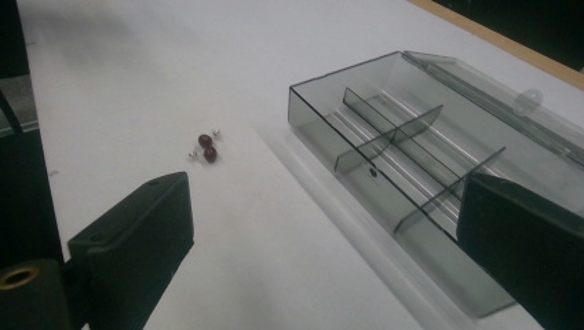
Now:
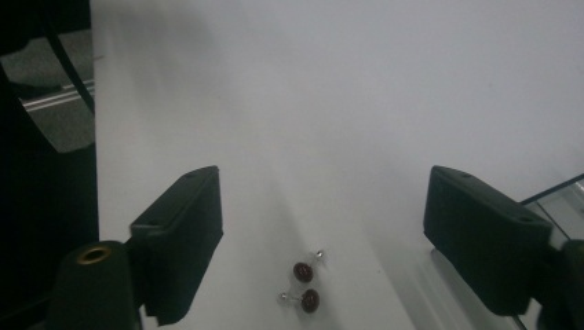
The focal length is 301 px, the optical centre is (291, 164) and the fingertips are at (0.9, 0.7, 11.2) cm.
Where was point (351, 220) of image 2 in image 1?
[239, 116]
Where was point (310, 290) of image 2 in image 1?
[210, 147]
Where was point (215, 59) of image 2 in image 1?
[136, 42]
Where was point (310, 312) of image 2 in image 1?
[211, 163]
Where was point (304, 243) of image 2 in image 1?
[205, 128]
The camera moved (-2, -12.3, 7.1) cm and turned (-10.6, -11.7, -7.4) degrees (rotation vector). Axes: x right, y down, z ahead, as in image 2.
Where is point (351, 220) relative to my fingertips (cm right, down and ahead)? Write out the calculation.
Match in image 1: (239, 116)
Lens distortion: small
With the camera's turn undone = (239, 116) rotated by (10.6, 11.7, 7.4) degrees = (311, 55)
Shift in y = 55 − 220 = -165 px
Pixels from centre = 55 − 164 = -109 px
Depth = (focal length × move down − pixels from centre × move ahead) ÷ shift = (301 × (-12.3) − (-109) × 7.1) ÷ (-165) = (-3702.3 − (-773.9)) ÷ (-165) = -2928.4 ÷ (-165) = 17.7 cm
Right of the camera = (x − centre x) × depth ÷ focal length = (351 − 291) × 17.7 ÷ 301 = 3.5 cm
Down from the camera = (y − centre y) × depth ÷ focal length = (220 − 164) × 17.7 ÷ 301 = 3.3 cm
From the fingertips = (right, down, depth) − fingertips = (3.5, 3.3, 17.7) − (0.9, 0.7, 11.2) = (2.6, 2.6, 6.5) cm
Between the fingers? no
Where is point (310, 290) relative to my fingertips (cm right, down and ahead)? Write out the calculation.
Match in image 1: (210, 147)
Lens distortion: small
With the camera's turn undone = (210, 147) rotated by (10.6, 11.7, 7.4) degrees = (278, 85)
Shift in y = 85 − 290 = -205 px
Pixels from centre = 85 − 164 = -79 px
Depth = (focal length × move down − pixels from centre × move ahead) ÷ shift = (301 × (-12.3) − (-79) × 7.1) ÷ (-205) = (-3702.3 − (-560.9)) ÷ (-205) = -3141.4 ÷ (-205) = 15.3 cm
Right of the camera = (x − centre x) × depth ÷ focal length = (310 − 291) × 15.3 ÷ 301 = 1.0 cm
Down from the camera = (y − centre y) × depth ÷ focal length = (290 − 164) × 15.3 ÷ 301 = 6.4 cm
From the fingertips = (right, down, depth) − fingertips = (1.0, 6.4, 15.3) − (0.9, 0.7, 11.2) = (0.1, 5.7, 4.1) cm
Between the fingers? no
